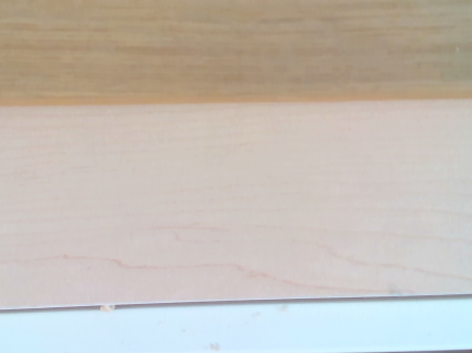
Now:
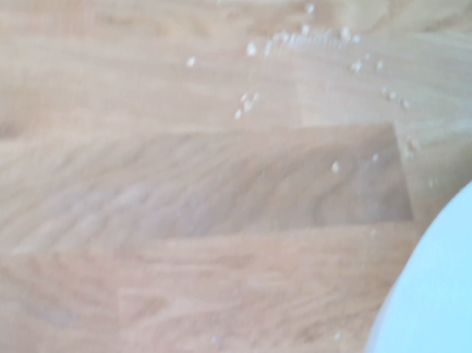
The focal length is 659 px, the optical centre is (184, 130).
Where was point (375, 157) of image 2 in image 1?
out of view
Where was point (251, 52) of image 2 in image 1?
out of view
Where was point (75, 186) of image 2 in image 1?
out of view
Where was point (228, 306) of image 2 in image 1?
out of view
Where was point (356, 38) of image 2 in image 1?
out of view
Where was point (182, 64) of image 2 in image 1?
out of view
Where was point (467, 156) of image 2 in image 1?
out of view
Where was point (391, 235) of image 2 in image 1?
out of view
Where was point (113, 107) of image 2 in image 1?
out of view
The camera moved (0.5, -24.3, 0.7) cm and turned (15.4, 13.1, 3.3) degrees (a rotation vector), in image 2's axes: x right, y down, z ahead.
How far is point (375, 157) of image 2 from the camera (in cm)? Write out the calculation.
Match in image 1: out of view, so can't triangulate
Estimated depth ≈ 32.4 cm
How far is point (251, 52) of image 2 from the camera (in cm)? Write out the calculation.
Match in image 1: out of view, so can't triangulate
Estimated depth ≈ 32.8 cm
